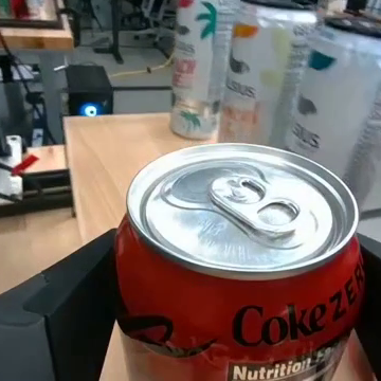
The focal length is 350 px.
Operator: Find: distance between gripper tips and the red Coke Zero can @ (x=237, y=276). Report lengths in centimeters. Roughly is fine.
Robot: 4
